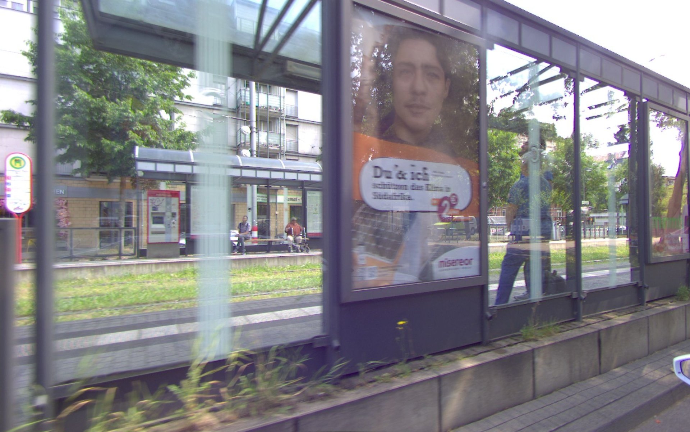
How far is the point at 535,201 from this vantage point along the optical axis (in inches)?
131

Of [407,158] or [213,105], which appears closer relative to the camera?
[213,105]

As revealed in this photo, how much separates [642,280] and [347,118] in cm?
434

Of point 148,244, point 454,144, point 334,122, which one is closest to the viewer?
point 334,122

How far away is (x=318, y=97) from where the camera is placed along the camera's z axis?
2.09 meters

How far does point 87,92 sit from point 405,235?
1892 mm

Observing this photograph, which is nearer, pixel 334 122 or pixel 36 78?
pixel 36 78

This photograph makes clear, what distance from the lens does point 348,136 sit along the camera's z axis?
2190 millimetres

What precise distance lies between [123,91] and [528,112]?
10.4ft

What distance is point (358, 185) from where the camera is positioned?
2.28m

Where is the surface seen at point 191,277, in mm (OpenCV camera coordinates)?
(-3703, 1343, 8390)

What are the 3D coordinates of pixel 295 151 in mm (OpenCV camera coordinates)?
(-4325, -5341, 29127)

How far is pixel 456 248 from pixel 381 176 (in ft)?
2.85

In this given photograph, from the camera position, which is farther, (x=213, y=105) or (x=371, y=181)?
(x=371, y=181)

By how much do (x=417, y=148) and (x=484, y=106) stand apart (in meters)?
0.71

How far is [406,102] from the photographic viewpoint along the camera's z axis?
2.42m

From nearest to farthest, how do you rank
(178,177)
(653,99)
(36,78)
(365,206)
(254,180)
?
(36,78), (365,206), (653,99), (178,177), (254,180)

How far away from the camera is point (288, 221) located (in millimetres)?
13001

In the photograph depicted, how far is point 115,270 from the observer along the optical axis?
873 centimetres

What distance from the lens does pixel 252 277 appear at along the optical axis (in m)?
8.26

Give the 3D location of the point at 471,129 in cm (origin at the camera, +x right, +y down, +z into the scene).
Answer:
(95, -65, 272)

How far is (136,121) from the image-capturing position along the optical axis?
16.8 metres

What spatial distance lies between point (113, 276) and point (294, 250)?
17.1 ft
